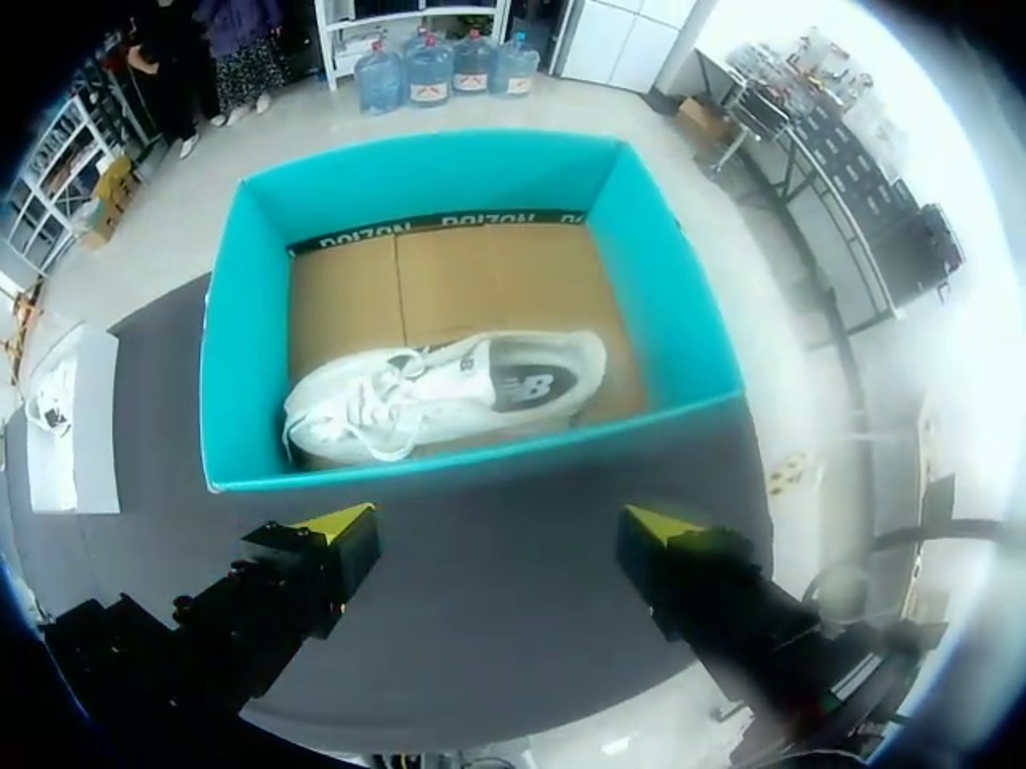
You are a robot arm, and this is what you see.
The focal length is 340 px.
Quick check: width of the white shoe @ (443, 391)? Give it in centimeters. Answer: Something like 7.1 cm.
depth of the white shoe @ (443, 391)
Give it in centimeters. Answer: Depth: 24.0 cm.
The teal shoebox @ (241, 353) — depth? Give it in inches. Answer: The teal shoebox @ (241, 353) sits about 8.7 in away.
